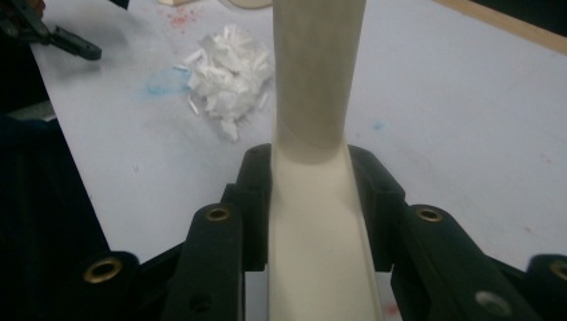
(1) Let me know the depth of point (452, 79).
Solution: Estimated at 30.7 cm.
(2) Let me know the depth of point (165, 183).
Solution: Estimated at 21.9 cm.
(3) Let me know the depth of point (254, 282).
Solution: Estimated at 17.6 cm.
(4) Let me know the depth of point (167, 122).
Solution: Estimated at 25.9 cm.
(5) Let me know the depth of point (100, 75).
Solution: Estimated at 29.9 cm.
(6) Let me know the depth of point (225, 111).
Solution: Estimated at 25.1 cm.
